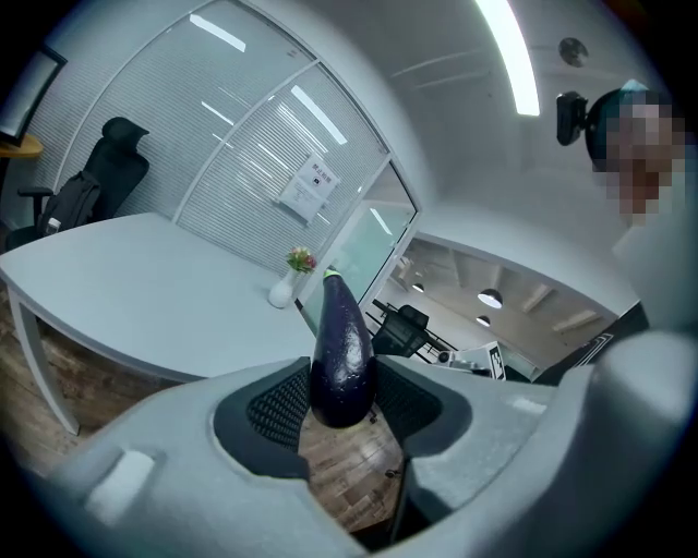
the depth at pixel (414, 277)?
Pixel (414, 277) has a depth from the camera of 19.5ft.

How far back from the lens is pixel (418, 195)?
From the viewpoint of this photo, pixel (418, 195) is 6.5ft away.

Depth reading at pixel (238, 268)?
From where the picture was taken, pixel (238, 268) is about 2.9ft away.

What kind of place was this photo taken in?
It looks like an office with glass partitions and a wooden floor.

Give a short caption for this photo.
Gripper holding an eggplant

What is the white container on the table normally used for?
It is a vase, used for holding flowers.

Given the eggplant located at (340, 348) and pixel (324, 216), return the one farther from the camera.
Given the eggplant located at (340, 348) and pixel (324, 216), the farther one from the lens is pixel (324, 216).

